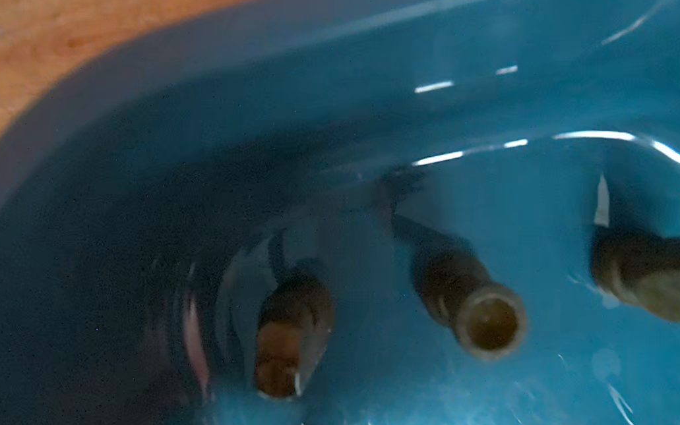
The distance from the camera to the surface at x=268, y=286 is 111 millimetres.
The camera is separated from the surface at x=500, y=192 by 108 millimetres.
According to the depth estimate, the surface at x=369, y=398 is 112 millimetres from the camera.
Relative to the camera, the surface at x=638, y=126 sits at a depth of 105 millimetres.
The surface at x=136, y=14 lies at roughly 110 millimetres from the camera.
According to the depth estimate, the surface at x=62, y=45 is 111 millimetres from the camera.
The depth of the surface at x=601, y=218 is 108 millimetres.
